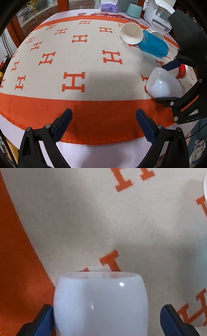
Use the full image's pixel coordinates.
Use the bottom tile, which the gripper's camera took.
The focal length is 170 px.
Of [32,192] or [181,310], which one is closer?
[32,192]

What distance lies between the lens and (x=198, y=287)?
156 millimetres

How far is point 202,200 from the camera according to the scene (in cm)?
15.7

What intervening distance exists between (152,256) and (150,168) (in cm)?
8.6

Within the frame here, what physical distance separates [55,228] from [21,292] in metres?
0.06

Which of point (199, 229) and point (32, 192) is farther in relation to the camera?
point (199, 229)

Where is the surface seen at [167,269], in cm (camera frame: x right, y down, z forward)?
(6.0, 1.6, 15.0)

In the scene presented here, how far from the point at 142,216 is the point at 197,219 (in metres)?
0.06

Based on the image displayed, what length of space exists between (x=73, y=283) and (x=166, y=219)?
105 mm

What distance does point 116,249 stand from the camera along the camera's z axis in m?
0.14

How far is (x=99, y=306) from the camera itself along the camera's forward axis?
0.286 ft

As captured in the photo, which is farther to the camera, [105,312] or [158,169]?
[158,169]

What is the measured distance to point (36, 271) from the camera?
132mm

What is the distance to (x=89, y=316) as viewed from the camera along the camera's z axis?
8.7 centimetres

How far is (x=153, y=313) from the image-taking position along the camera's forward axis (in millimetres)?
148

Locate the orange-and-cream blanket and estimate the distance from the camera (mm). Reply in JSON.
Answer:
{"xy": [78, 186], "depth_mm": 137}

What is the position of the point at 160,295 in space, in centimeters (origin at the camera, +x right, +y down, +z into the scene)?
(5.2, 4.0, 14.9)

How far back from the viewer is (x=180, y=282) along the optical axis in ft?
0.50
